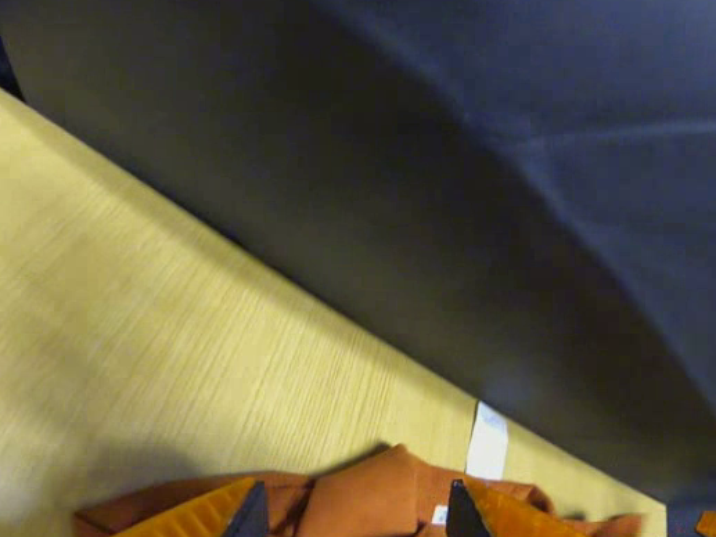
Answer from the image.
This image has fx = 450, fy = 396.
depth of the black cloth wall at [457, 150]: 19 centimetres
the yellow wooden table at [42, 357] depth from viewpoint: 19 centimetres
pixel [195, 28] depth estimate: 17 centimetres
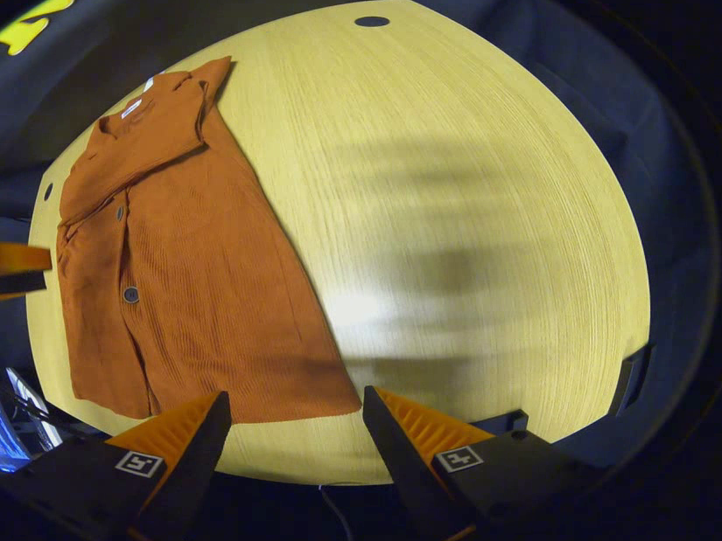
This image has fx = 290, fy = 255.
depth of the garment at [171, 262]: 24 centimetres
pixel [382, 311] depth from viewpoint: 22 centimetres
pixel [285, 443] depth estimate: 21 centimetres
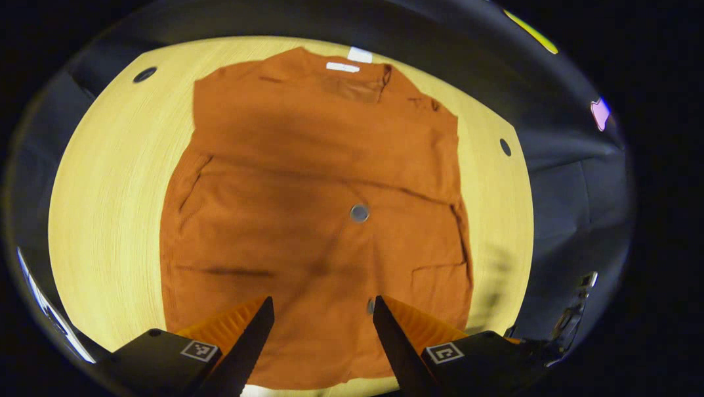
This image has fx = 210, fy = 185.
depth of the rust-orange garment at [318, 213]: 23 centimetres
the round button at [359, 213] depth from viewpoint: 25 centimetres
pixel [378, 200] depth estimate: 26 centimetres
